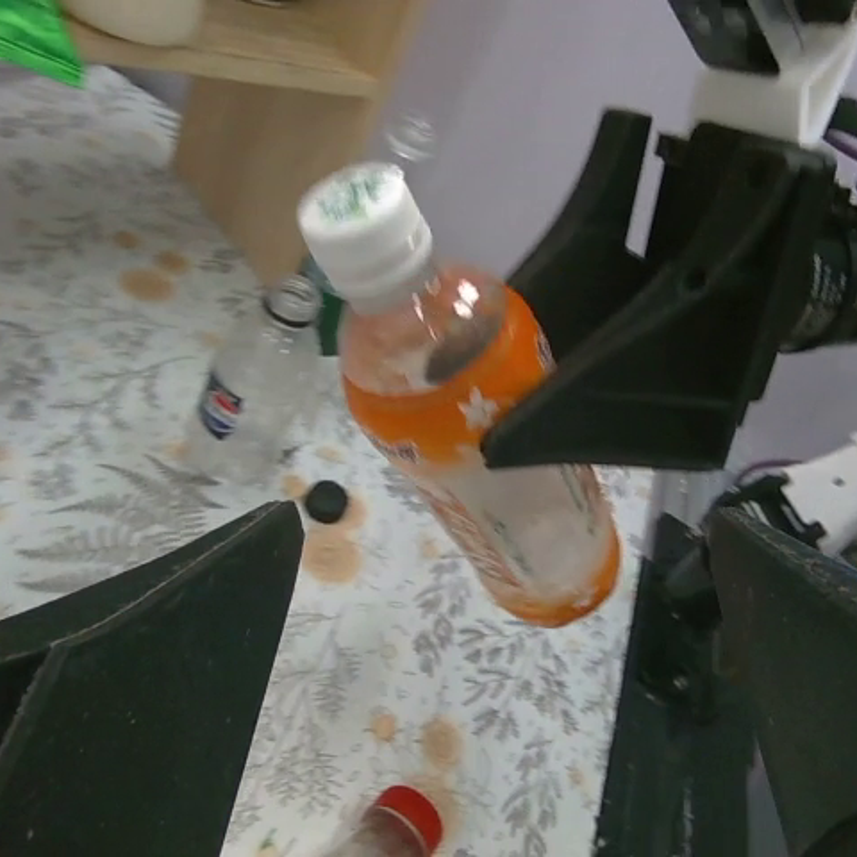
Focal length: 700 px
Toward the black cap at x=327, y=500, does the orange bottle need to move up or down in the image? down
To bring the orange bottle to the dark-blue label, should the robot move it toward the left or the right side of the image? left
Should the gripper translate right or left in the image frame to decrease separation from the black cap at x=327, y=500? left
Would a robot that picked up the orange bottle and carried it to the dark-blue label need to move it farther from the camera or closer to the camera? farther
Look at the black cap at x=327, y=500. Is the orange bottle farther from the camera than that, or closer? closer
